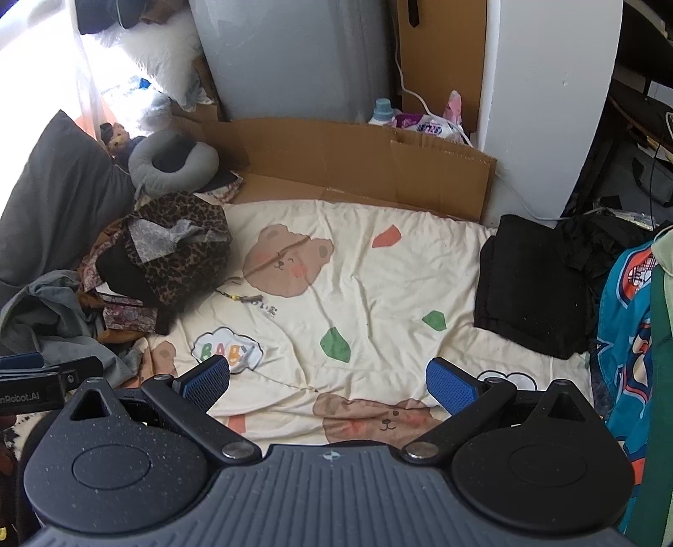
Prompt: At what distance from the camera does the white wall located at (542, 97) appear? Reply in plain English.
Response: Measured from the camera, the white wall located at (542, 97) is 0.416 metres away.

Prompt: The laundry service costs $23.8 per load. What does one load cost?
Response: $23.8

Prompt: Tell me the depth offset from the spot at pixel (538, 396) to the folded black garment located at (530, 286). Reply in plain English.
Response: The distance from the camera to the folded black garment located at (530, 286) exceeds that to the spot at pixel (538, 396) by 0.491 metres.

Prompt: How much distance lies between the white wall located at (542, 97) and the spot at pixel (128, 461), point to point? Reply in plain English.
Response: The segment joining the white wall located at (542, 97) and the spot at pixel (128, 461) has a length of 0.703 metres.

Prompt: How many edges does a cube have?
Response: 12 edges

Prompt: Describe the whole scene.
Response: A robot gripper with blue pads faces a cream cover printed with bear faces and leaves. Piled clothes and pillows sit on the left, with folded black cloth and a teal patterned cloth on the right. A long piece of cardboard runs along the far edge.

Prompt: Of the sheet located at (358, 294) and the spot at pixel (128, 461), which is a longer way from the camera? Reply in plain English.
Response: Between the spot at pixel (128, 461) and the sheet located at (358, 294), the one that lies farther from the camera is the sheet located at (358, 294).

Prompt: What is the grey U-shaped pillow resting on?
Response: The grey U-shaped pillow is on top of the pile of clothes and fabric at the left.

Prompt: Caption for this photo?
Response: Robot gripper over a bear-print bed cover

